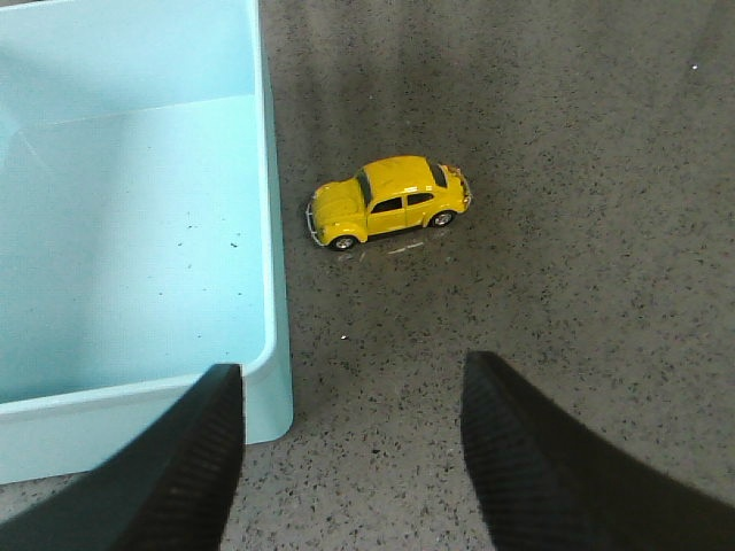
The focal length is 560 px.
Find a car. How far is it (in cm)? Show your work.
Pixel: (396, 194)
Edges: (378, 161), (394, 230)
Apparent size = √((394 − 378)² + (230 − 161)²) = 71 px
Physical size ≈ 4.7 cm
Distance = focal length × physical size / apparent size = 560 × 4.7 / 71 = 37.1 cm
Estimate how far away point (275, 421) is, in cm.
27.8
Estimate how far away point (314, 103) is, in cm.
47.6
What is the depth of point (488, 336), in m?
0.337
